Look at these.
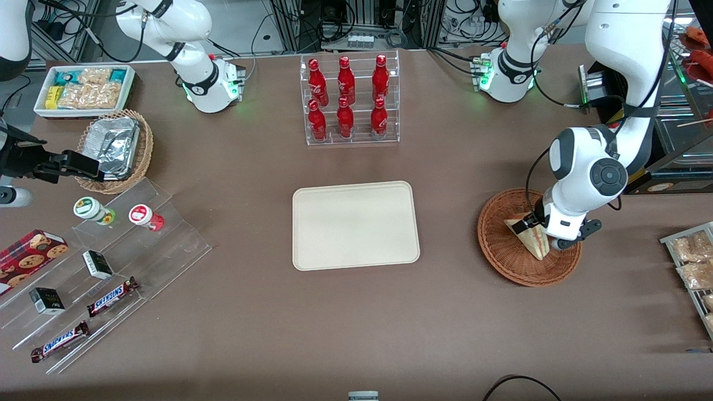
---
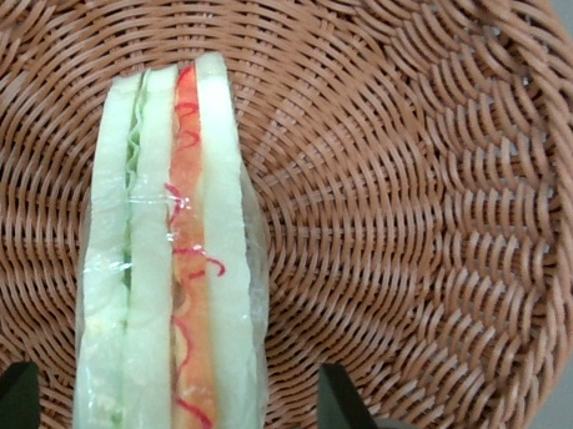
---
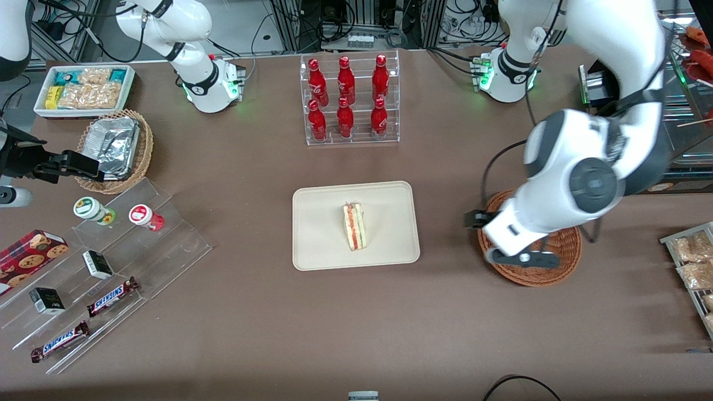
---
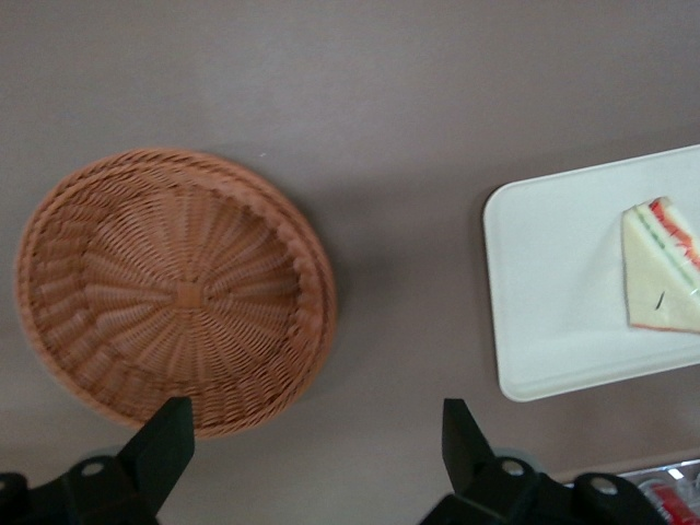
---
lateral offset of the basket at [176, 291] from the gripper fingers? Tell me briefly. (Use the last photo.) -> Around 16.7 centimeters left.
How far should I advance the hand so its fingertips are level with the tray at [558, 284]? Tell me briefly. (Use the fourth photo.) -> I'd say 31.5 centimeters.
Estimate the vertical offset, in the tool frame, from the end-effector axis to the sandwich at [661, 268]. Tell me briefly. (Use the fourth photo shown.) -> I'd say 0.8 centimeters up.
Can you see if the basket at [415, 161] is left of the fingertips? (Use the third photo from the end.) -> No
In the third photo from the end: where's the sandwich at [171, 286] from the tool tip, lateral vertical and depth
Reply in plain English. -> 0.1 centimeters left, 3.7 centimeters up and 2.1 centimeters back, relative to the hand.
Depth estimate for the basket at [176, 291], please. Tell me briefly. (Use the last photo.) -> Estimated at 43.3 centimeters.
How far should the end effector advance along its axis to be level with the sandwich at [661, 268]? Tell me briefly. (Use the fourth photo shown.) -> Roughly 26.4 centimeters ahead of the tips.
